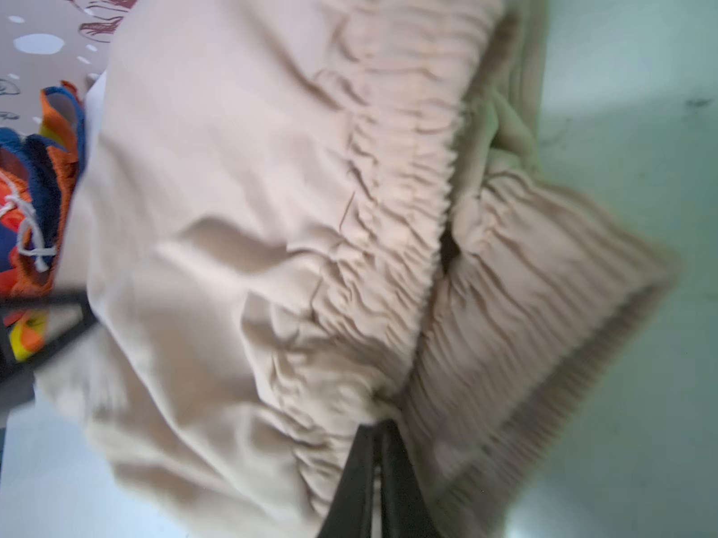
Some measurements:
> i need the depth for the spot at pixel 679,153
In mm, please. Reply in plain English.
Close to 77 mm.
> What's the length of the vector from the spot at pixel 679,153 to the spot at pixel 715,462? In mm, please. Reply in plain English.
The distance is about 75 mm.
> depth of the spot at pixel 605,440
In mm, please. Reply in plain English.
The depth is 82 mm.
> How far is the spot at pixel 618,397 from me, looking through this camera? In mm, please. Reply in plain English.
It's 81 mm away.
> What's the distance from my viewpoint to the spot at pixel 597,454? In mm, please. Reply in plain English.
The spot at pixel 597,454 sits about 82 mm away.
> The spot at pixel 518,469: less than 200 mm from camera?
Yes
